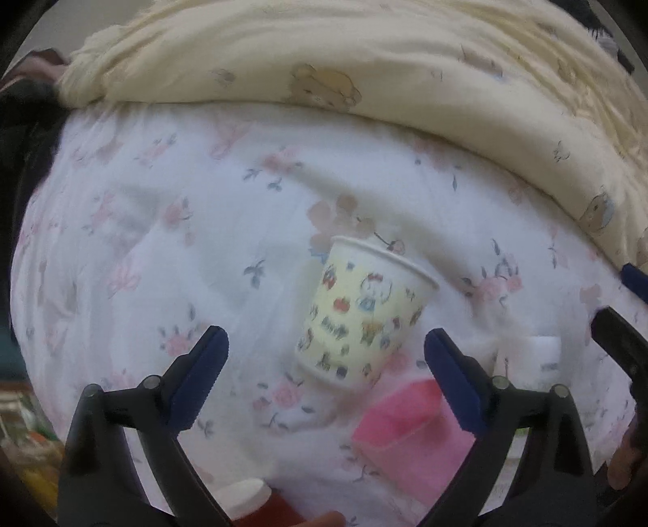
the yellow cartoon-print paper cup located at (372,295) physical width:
5.3 cm.
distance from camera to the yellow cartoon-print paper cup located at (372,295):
11.4 cm.
